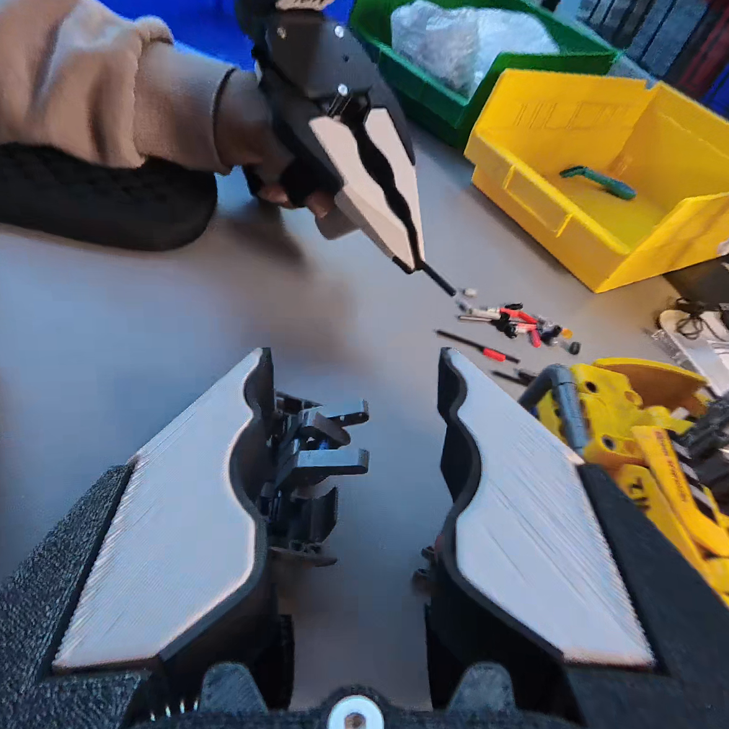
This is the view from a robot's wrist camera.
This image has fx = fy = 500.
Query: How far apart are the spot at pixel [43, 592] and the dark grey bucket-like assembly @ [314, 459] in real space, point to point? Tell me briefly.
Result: Just about 13.3 cm.
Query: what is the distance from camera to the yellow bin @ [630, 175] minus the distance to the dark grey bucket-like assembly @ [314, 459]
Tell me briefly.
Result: The yellow bin @ [630, 175] sits 46.7 cm further back.
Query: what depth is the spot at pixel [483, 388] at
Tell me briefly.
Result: Around 11.4 cm.
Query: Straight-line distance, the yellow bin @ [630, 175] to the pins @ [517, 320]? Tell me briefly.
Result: 40.3 cm
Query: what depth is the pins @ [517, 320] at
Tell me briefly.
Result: About 39.7 cm.
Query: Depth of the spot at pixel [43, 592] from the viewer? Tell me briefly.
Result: Approximately 6.6 cm.
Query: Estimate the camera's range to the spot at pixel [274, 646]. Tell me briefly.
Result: Roughly 19.8 cm.
